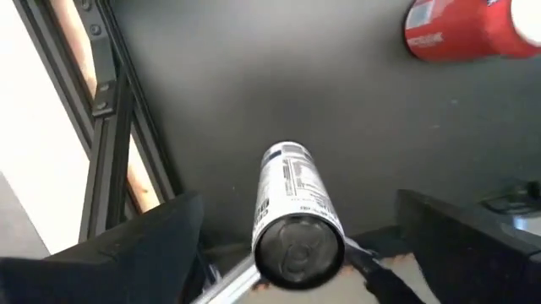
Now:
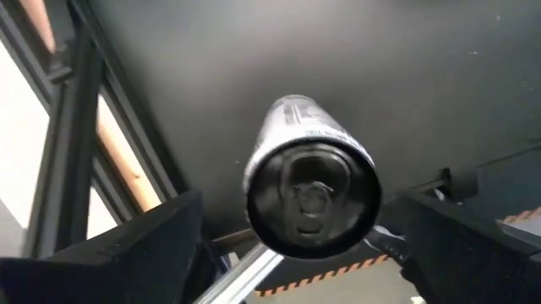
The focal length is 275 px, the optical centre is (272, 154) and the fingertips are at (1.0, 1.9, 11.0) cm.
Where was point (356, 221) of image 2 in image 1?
[327, 267]
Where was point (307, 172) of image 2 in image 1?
[297, 234]
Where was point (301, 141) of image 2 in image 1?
[296, 215]
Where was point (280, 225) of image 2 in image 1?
[275, 265]
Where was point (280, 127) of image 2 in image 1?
[280, 193]
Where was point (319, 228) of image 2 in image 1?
[301, 270]
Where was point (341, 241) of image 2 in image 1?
[315, 279]
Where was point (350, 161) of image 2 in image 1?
[326, 230]
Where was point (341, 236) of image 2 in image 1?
[316, 276]
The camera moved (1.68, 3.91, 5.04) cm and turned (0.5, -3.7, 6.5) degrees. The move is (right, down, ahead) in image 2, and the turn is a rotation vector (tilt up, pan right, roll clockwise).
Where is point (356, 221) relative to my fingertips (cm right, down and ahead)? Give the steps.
Match in image 1: (327, 267)
Lens distortion: small
Without the rotation = (327, 267) rotated by (-0.5, 3.7, -6.5) degrees = (359, 264)
Parallax in y = 264 - 221 = 43 px
Pixels from centre = 264 - 154 = 110 px
Depth = (focal length * move down - pixels from centre * move ahead) / parallax = (275 * 3.91 - 110 * 5.04) / 43 = (1075.25 - 554.4) / 43 = 520.85 / 43 = 12.1 cm
Right of the camera = (x - centre x) * depth / focal length = (356 - 272) * 12.1 / 275 = 3.7 cm
Down from the camera = (y - centre y) * depth / focal length = (221 - 154) * 12.1 / 275 = 2.9 cm
Offset = (right, down, depth) - fingertips = (3.7, 2.9, 12.1) - (1.0, 1.9, 11.0) = (2.7, 1.0, 1.1) cm
Is that point where the fingertips would close? maybe
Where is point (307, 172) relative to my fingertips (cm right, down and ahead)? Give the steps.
Match in image 1: (297, 234)
Lens distortion: small
Without the rotation = (297, 234) rotated by (-0.5, 3.7, -6.5) degrees = (324, 233)
Parallax in y = 233 - 172 = 61 px
Pixels from centre = 233 - 154 = 79 px
Depth = (focal length * move down - pixels from centre * move ahead) / parallax = (275 * 3.91 - 79 * 5.04) / 61 = (1075.25 - 398.16) / 61 = 677.09 / 61 = 11.1 cm
Right of the camera = (x - centre x) * depth / focal length = (307 - 272) * 11.1 / 275 = 1.4 cm
Down from the camera = (y - centre y) * depth / focal length = (172 - 154) * 11.1 / 275 = 0.7 cm
Offset = (right, down, depth) - fingertips = (1.4, 0.7, 11.1) - (1.0, 1.9, 11.0) = (0.4, -1.2, 0.1) cm
Is that point where the fingertips would close? maybe
